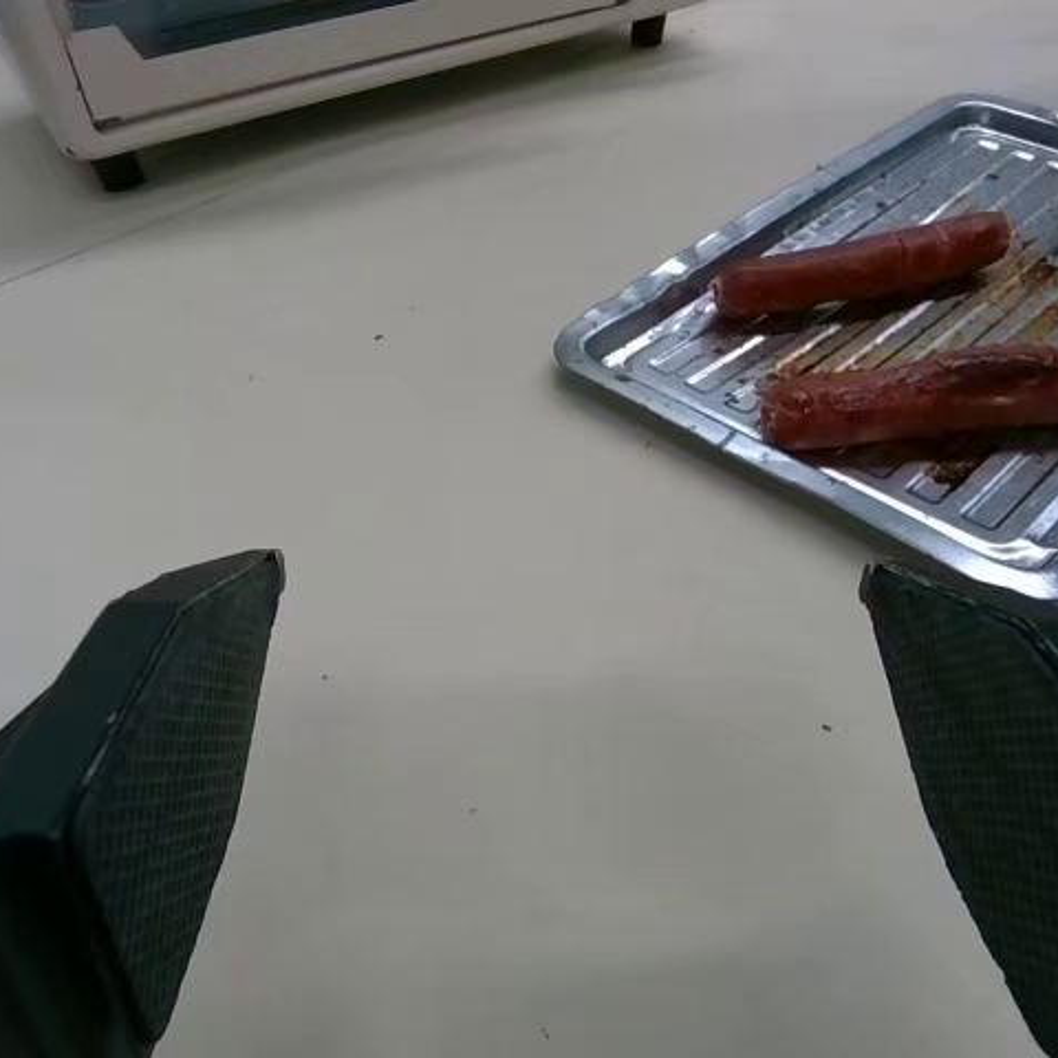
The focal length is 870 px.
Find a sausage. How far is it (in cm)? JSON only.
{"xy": [913, 258], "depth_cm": 24.2}
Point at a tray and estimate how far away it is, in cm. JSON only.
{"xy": [1034, 512], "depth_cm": 18.5}
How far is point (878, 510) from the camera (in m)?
0.18
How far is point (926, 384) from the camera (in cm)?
19.5
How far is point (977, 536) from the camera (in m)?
0.18
